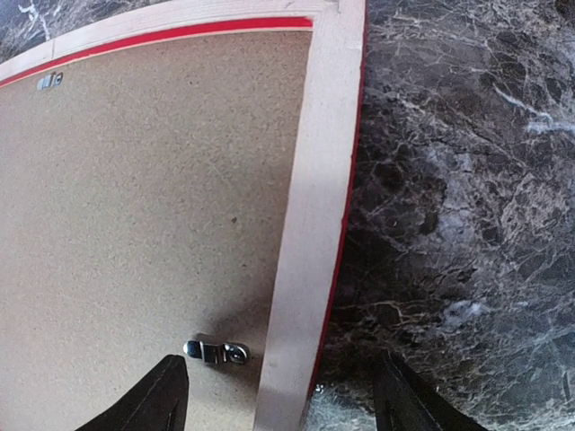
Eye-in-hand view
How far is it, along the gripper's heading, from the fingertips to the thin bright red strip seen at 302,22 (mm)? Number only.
57

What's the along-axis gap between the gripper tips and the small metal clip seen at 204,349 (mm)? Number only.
11

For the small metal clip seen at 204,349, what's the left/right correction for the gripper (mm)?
left: 28

